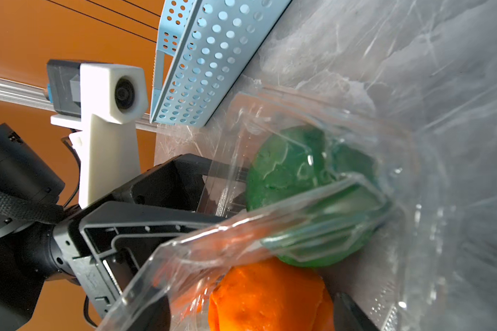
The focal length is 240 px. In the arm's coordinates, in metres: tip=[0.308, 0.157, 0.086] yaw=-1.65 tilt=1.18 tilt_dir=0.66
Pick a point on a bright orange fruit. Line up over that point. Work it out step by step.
Bright orange fruit: at (269, 327)
Where the gripper would land: (326, 297)
Gap right in the picture ≈ -0.008 m
Gap up in the picture ≈ -0.011 m
Picture right, in the arm's axes = (cos(yaw), sin(yaw)) = (cos(-1.65), sin(-1.65)) = (-0.079, -0.997)
Picture up, in the arm's axes = (-sin(yaw), cos(yaw)) = (0.997, -0.079)
Move = gap right * picture right + gap up * picture up = -0.008 * (-0.079, -0.997) + (-0.011) * (0.997, -0.079) = (-0.010, 0.009) m
Target = tip + move = (0.308, 0.157) + (-0.010, 0.009) = (0.298, 0.166) m
Distance to move = sqrt((-0.010)^2 + 0.009^2) = 0.013 m
Lined up to begin with (within 0.02 m)? 0.013 < 0.02, so yes
